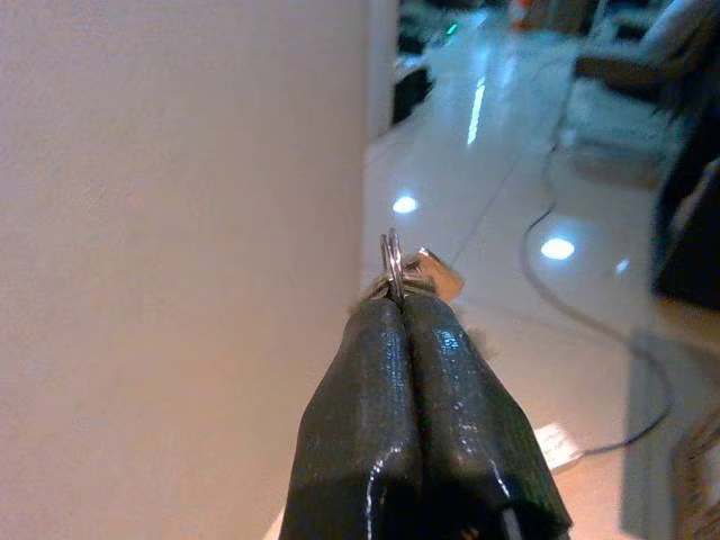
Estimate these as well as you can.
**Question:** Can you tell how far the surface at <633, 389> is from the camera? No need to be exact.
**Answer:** approximately 98 centimetres

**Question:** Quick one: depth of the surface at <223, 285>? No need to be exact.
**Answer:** approximately 38 centimetres

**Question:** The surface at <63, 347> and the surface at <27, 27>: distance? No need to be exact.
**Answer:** approximately 16 centimetres

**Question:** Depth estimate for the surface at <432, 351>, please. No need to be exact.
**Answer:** approximately 7 centimetres

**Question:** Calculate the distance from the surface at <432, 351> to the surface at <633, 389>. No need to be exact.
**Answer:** approximately 110 centimetres

